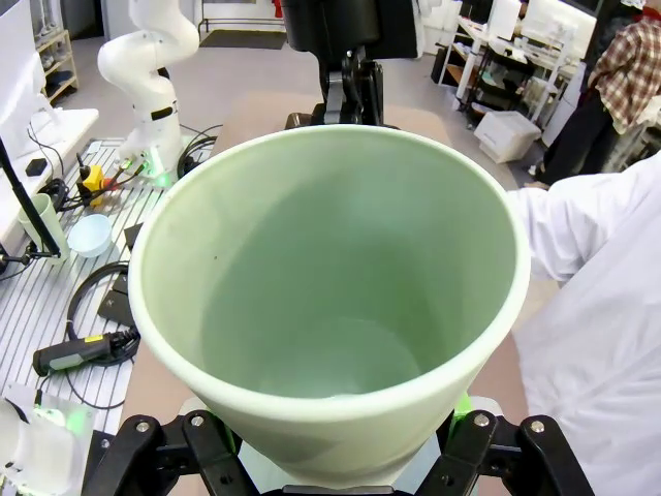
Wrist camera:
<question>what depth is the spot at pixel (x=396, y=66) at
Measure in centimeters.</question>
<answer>342.9cm</answer>
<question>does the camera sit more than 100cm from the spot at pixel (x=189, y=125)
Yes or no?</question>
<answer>Yes</answer>
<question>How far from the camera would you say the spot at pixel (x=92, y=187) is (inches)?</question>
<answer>31.4in</answer>
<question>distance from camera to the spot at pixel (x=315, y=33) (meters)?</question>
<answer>0.200m</answer>
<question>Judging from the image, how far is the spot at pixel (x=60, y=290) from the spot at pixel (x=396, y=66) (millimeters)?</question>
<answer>3620mm</answer>
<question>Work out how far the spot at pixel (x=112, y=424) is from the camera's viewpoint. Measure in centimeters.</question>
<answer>53.0cm</answer>
